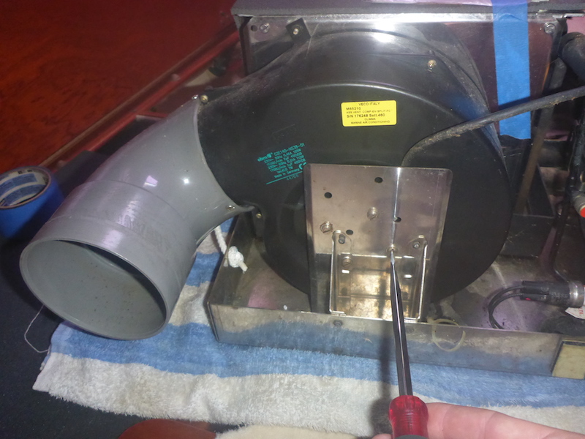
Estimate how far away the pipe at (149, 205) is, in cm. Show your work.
Edge pixels: (199, 100), (35, 297)
Actual span ≈ 21.7 cm
Span in the image = sqrt((199 - 35)^2 + (297 - 100)^2) = 256 px
Focal length ≈ 470 px
Distance = focal length * actual span / span in the image = 470 * 21.7 / 256 = 39.8 cm
